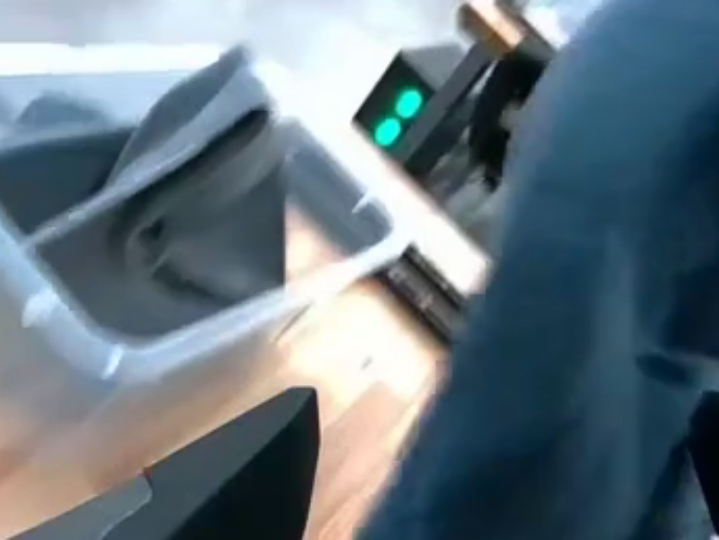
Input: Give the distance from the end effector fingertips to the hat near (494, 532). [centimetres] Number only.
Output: 2.4
